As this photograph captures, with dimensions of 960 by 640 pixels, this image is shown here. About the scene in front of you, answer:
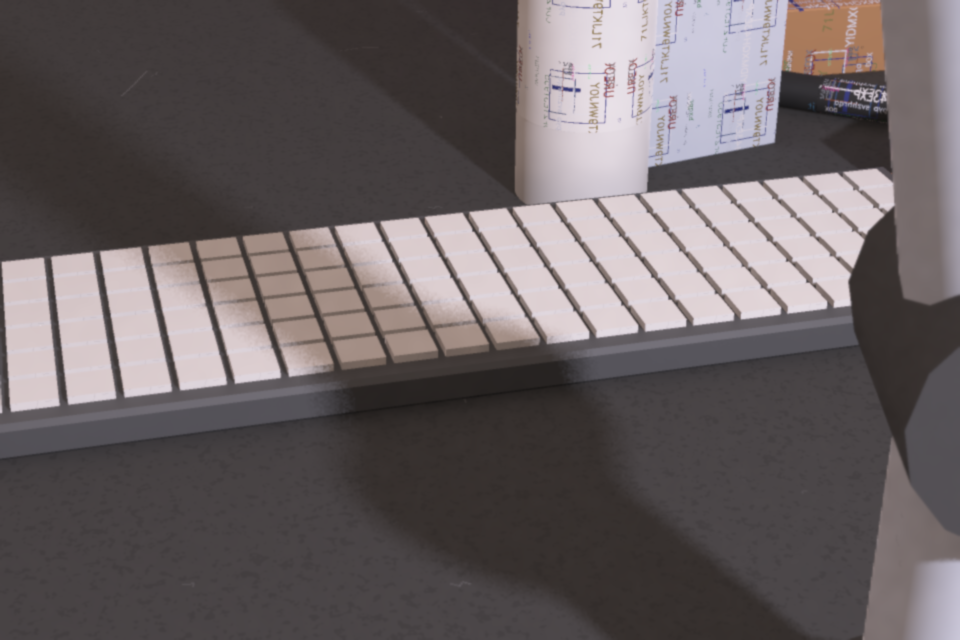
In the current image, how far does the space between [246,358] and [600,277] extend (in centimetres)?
14.5

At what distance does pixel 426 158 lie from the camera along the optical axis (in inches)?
32.01

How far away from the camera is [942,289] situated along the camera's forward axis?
348mm

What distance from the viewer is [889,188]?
0.745m

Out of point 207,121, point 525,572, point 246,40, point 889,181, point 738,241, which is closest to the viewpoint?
point 525,572

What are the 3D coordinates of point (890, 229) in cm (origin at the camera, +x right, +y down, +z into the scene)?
(9.2, -2.0, 38.5)

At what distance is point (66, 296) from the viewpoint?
0.651 m

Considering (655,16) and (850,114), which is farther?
(850,114)

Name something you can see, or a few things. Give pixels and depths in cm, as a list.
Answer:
- keyboard [424, 309]: 64.5 cm

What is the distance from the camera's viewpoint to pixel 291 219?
2.468ft

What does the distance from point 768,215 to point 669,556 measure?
22.6 cm

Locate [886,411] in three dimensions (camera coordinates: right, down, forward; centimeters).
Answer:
(8.7, 2.0, 36.9)

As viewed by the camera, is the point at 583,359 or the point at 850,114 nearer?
the point at 583,359

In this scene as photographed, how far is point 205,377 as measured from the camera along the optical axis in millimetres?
598

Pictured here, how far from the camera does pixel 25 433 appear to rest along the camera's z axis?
0.577 m

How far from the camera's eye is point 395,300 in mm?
650

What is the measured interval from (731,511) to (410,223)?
21.3 cm

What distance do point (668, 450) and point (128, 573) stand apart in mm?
187
